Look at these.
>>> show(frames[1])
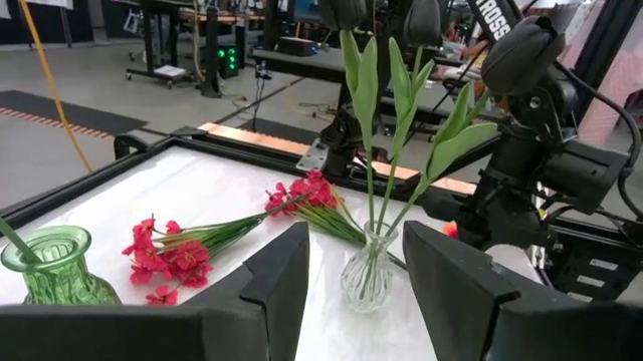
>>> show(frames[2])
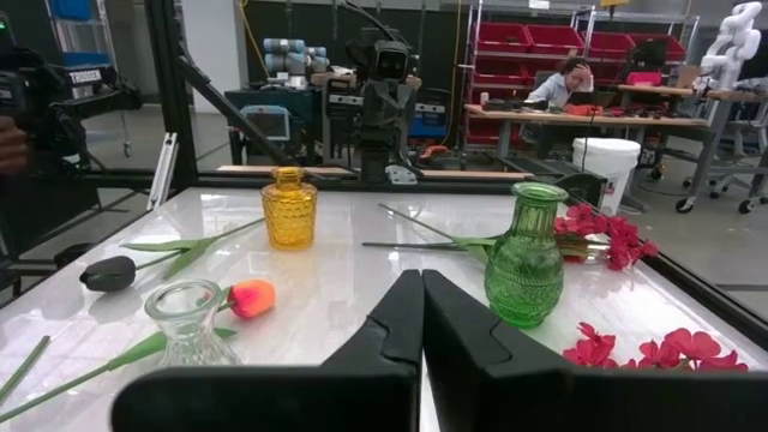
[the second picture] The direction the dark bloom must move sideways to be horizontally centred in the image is right.
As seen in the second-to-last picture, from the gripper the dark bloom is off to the right.
